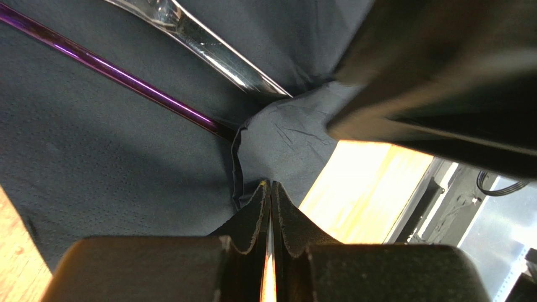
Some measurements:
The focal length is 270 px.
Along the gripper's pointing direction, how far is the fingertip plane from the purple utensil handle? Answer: Approximately 0.6 cm.
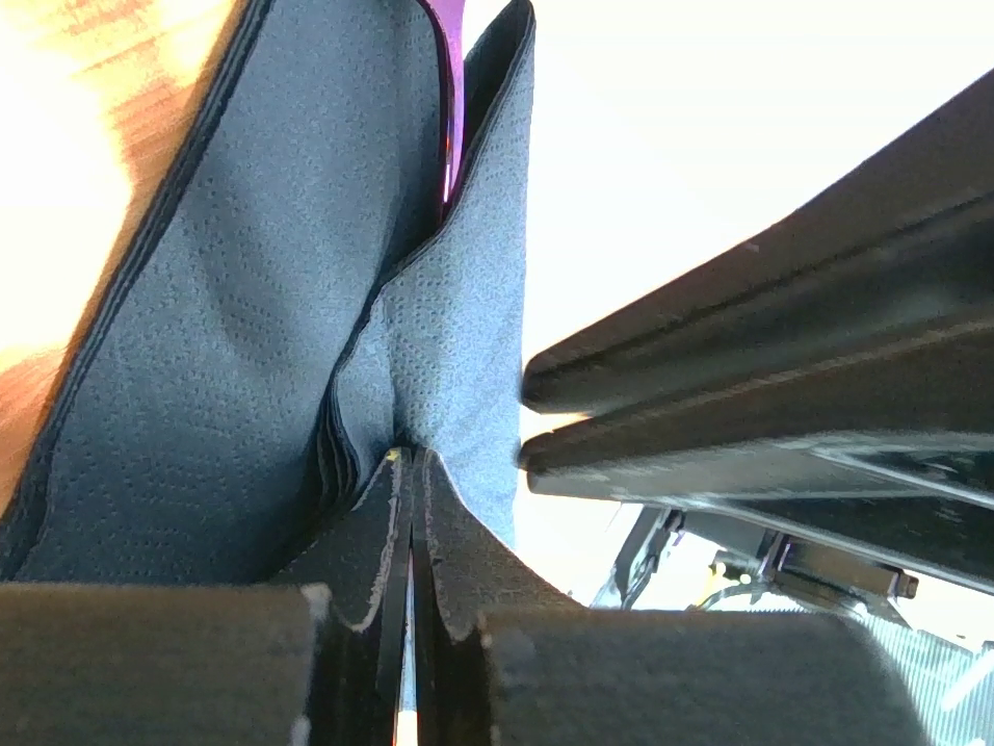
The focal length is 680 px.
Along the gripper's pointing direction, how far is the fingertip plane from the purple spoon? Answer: Approximately 2.8 cm.
